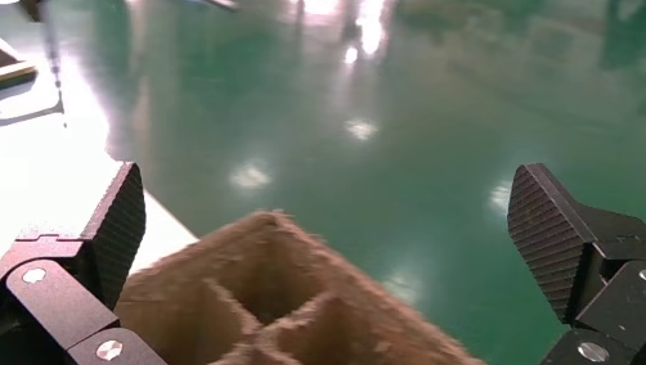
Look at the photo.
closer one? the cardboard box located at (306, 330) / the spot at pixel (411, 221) The cardboard box located at (306, 330)
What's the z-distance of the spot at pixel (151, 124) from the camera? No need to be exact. 8 ft
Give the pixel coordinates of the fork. There isn't a fork in this view.
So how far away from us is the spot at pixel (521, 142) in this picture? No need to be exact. 9 ft
